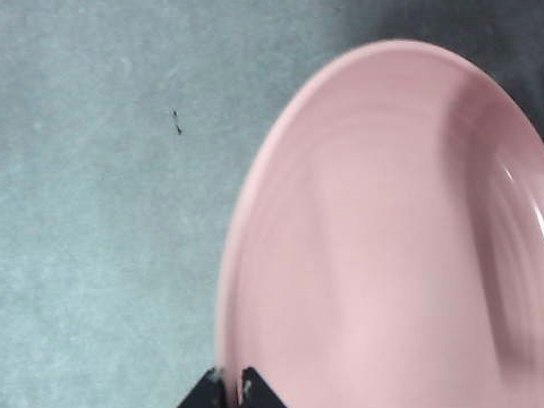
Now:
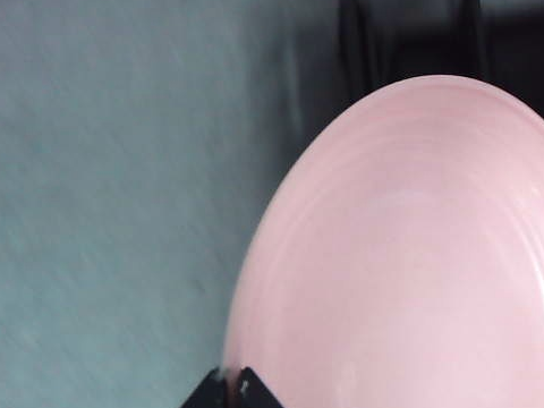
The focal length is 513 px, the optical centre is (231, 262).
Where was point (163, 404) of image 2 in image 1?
out of view
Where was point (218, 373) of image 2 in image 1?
on the gripper
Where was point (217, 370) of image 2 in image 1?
on the gripper
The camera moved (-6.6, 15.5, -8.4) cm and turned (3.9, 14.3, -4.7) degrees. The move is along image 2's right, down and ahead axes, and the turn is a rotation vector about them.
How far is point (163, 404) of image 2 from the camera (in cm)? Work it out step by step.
Same point in image 1: out of view, so can't triangulate
Depth: about 38.9 cm
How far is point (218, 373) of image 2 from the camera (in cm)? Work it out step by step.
Same point in image 1: it moves with the camera, so can't triangulate
Depth: about 11.8 cm
